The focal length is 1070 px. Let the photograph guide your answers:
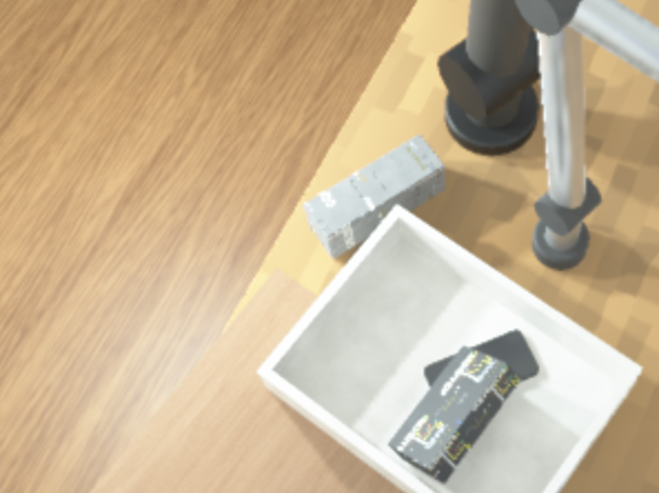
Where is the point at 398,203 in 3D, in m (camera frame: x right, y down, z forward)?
(0.098, -0.062, 1.525)

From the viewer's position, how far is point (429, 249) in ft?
4.958

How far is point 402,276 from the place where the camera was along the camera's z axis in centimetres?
152.5

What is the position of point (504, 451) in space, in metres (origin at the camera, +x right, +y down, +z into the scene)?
(0.232, 0.272, 1.405)

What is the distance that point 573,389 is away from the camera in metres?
1.428

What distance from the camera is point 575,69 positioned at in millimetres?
1134

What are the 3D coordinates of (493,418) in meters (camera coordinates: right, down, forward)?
(0.220, 0.231, 1.426)

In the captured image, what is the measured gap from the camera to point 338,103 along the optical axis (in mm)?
2576

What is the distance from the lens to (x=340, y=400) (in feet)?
4.795

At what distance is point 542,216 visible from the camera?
1.405 m

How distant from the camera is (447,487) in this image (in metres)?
1.396

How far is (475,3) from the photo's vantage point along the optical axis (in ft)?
4.321
